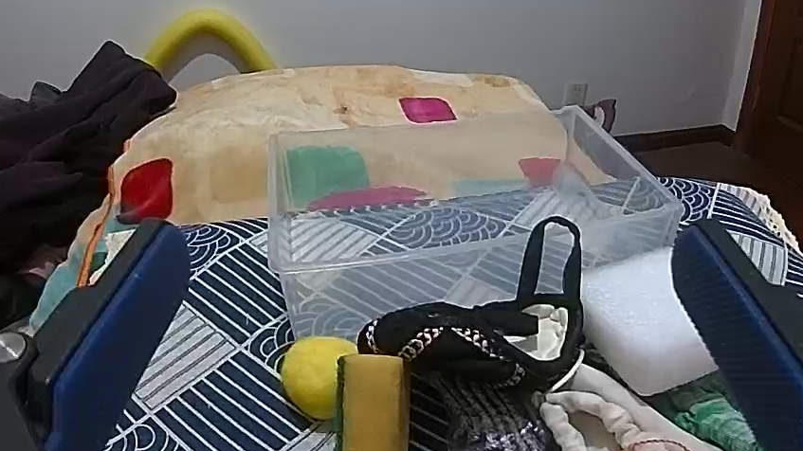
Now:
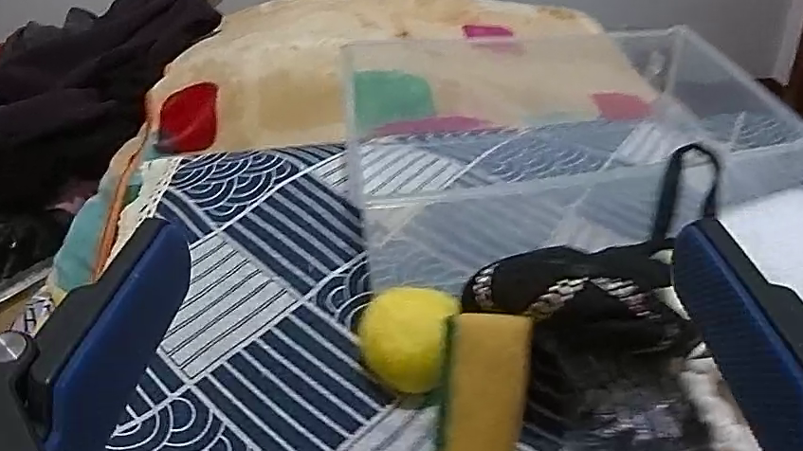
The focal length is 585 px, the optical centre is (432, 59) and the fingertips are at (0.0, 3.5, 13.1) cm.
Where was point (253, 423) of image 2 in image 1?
[200, 442]
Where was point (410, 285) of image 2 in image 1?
[325, 335]
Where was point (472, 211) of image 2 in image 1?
[382, 274]
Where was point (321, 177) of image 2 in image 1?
[258, 247]
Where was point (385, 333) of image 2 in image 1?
[301, 372]
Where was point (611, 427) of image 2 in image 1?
[480, 446]
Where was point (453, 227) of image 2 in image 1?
[365, 288]
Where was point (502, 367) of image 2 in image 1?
[382, 397]
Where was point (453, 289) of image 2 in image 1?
[354, 337]
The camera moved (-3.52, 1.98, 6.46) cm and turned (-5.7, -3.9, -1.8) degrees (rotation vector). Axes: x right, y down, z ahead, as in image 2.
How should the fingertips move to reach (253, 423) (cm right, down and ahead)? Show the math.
Same point in image 1: (200, 442)
Lens distortion: too large to triangulate
Estimated depth ≈ 20.2 cm
Right of the camera ≈ -7.5 cm
Down from the camera ≈ 15.3 cm
From the fingertips = (right, down, depth) − fingertips = (-7.5, 15.3, 20.2) − (0.0, 3.5, 13.1) = (-7.5, 11.8, 7.1) cm
Between the fingers? no
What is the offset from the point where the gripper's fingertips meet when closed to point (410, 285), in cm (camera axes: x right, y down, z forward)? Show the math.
Same point in image 1: (325, 335)
Lens distortion: too large to triangulate
Estimated depth ≈ 26.8 cm
Right of the camera ≈ -1.1 cm
Down from the camera ≈ 11.0 cm
From the fingertips = (right, down, depth) − fingertips = (-1.1, 11.0, 26.8) − (0.0, 3.5, 13.1) = (-1.1, 7.5, 13.7) cm
Between the fingers? no
